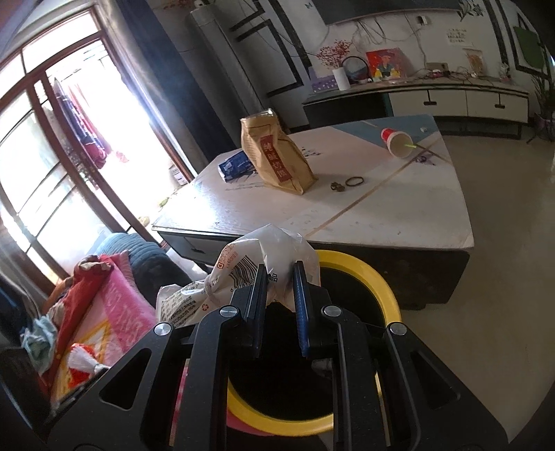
Distance of the crumpled plastic wrapper @ x=263, y=263 from camera < 7 in? Return a boolean. Answer: True
depth of the yellow bin @ x=375, y=277 Answer: From where the picture was taken, the yellow bin @ x=375, y=277 is about 9.8 in away.
Estimate the true distance between the yellow bin @ x=375, y=277 and point x=417, y=198. Answer: The vector from the yellow bin @ x=375, y=277 to point x=417, y=198 has a length of 10.9 in.
Please tell me the depth of point x=117, y=258 as seen from the camera. Answer: Point x=117, y=258 has a depth from the camera of 26.4 in.
Does point x=113, y=194 appear deeper in the image than point x=366, y=330? Return a boolean. Answer: True
I want to know how far point x=375, y=57 is from the camera. Answer: Point x=375, y=57 appears at a camera distance of 49.7 in.
Calculate the distance from the crumpled plastic wrapper @ x=263, y=263 to point x=366, y=330. Answer: The direct distance between the crumpled plastic wrapper @ x=263, y=263 and point x=366, y=330 works out to 2.8 in.
